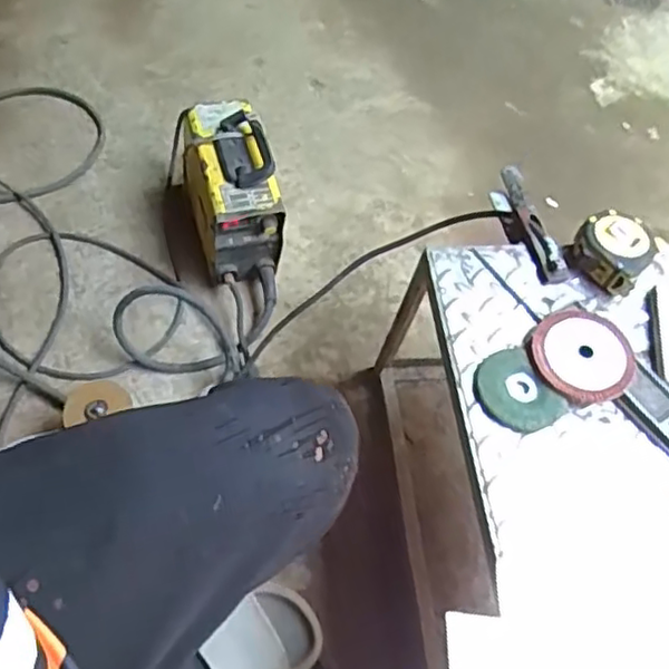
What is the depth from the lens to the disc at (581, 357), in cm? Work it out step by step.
Edge pixels: (529, 358), (635, 358)
Real span across the view ≈ 10.5 cm
Span in pixels = 635 − 529 = 106 px
Focal length ≈ 720 px
Depth = focal length × real span / span in pixels = 720 × 10.5 / 106 = 71.3 cm
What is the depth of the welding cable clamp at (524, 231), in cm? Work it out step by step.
Edge pixels: (500, 171), (558, 282)
Real span across the view ≈ 14.6 cm
Span in pixels = √((558 − 500)² + (282 − 171)²) = 125 px
Depth = focal length × real span / span in pixels = 720 × 14.6 / 125 = 84.1 cm
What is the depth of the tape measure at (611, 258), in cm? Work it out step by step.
Edge pixels: (636, 218), (589, 282)
Real span across the view ≈ 8.6 cm
Span in pixels = √((636 − 589)² + (282 − 218)²) = 79 px
Depth = focal length × real span / span in pixels = 720 × 8.6 / 79 = 78.4 cm
